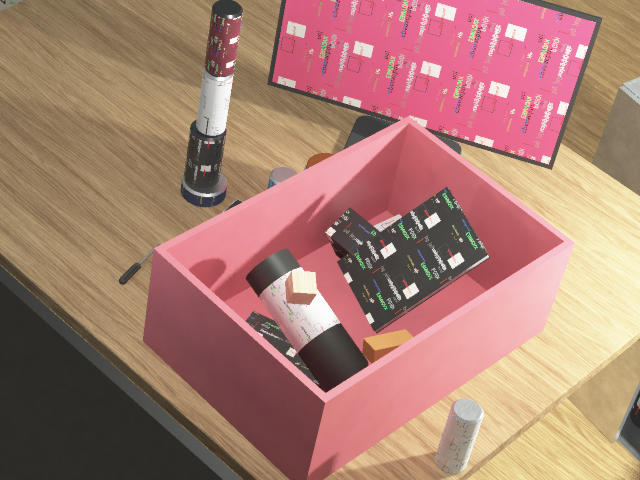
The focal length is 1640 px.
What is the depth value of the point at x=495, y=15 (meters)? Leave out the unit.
2.96
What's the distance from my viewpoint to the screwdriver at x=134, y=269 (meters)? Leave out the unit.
2.87
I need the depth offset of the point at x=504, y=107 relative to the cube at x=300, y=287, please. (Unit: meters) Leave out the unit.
0.42
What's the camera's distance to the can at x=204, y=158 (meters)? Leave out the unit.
2.97
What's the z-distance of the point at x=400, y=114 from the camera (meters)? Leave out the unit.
3.16
